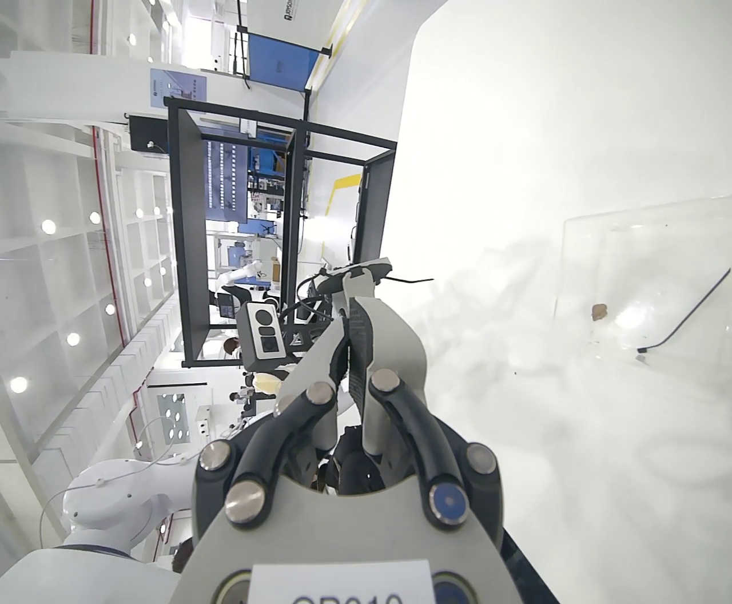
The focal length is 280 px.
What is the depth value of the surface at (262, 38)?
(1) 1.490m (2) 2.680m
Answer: 2
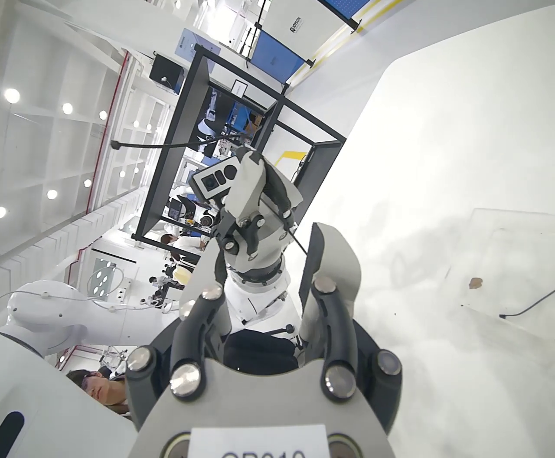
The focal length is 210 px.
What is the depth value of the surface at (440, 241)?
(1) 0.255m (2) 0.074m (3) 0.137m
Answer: 1
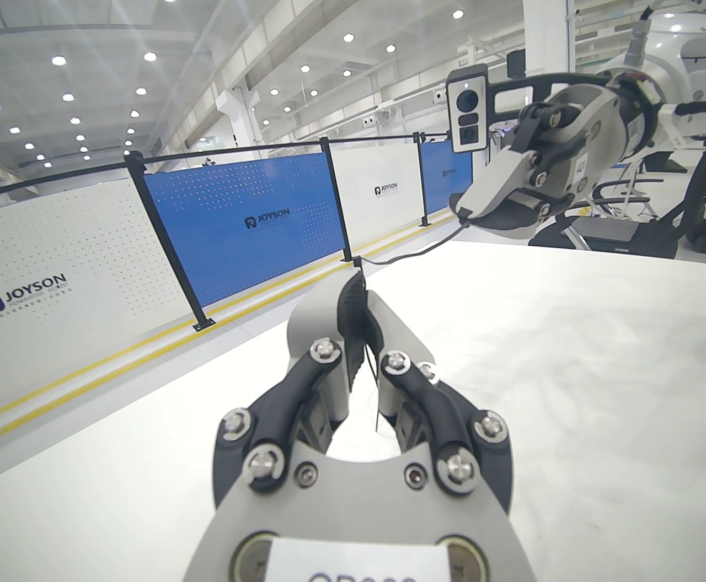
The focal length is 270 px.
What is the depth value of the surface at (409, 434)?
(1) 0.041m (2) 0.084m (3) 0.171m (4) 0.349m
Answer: 2
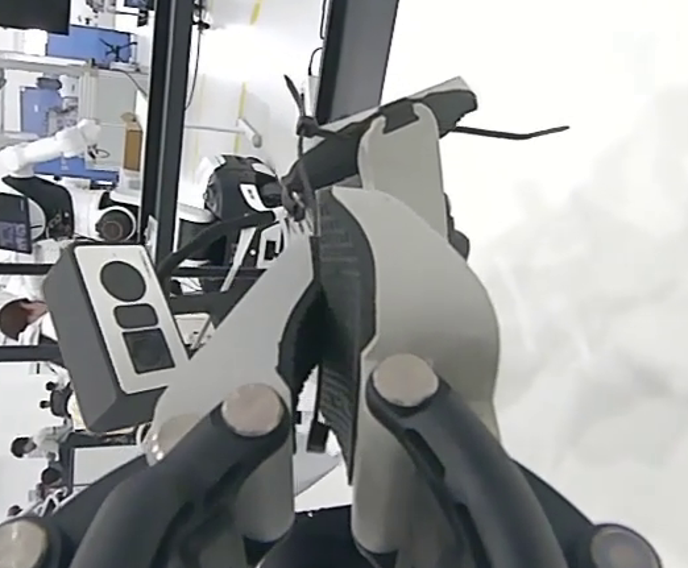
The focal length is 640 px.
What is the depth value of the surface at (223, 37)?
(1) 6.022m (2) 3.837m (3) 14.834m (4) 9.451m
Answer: 2
